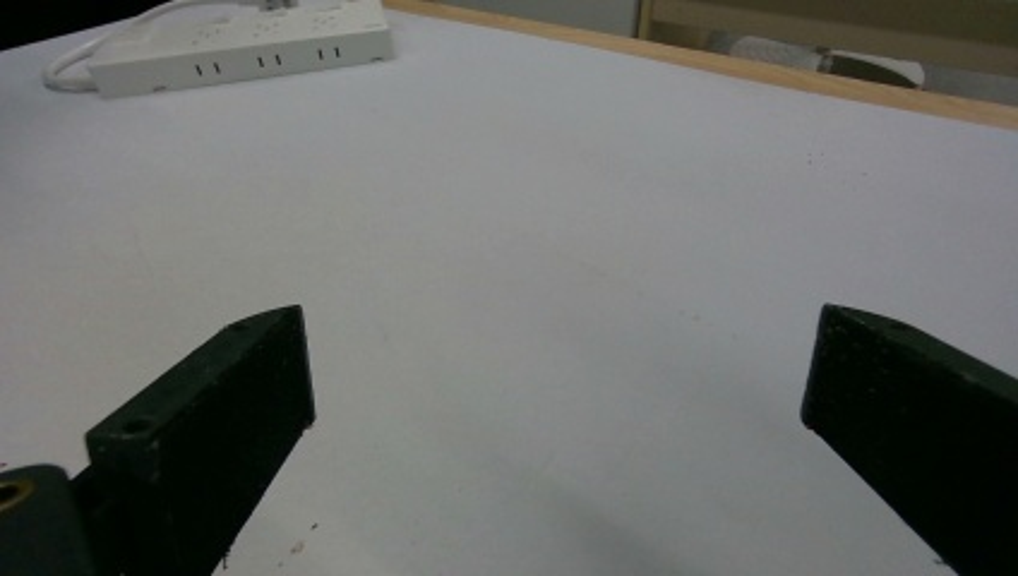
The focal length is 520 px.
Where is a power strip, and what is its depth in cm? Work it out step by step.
Position in the image: (306, 39)
Opposite edges: (87, 65), (387, 28)
Apparent span = √((387 − 87)² + (65 − 28)²) = 302 px
Real span ≈ 20.9 cm
Depth = focal length × real span / apparent span = 520 × 20.9 / 302 = 36.0 cm
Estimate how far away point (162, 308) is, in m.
0.213
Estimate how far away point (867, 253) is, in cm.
22.1
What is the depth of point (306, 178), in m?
0.284
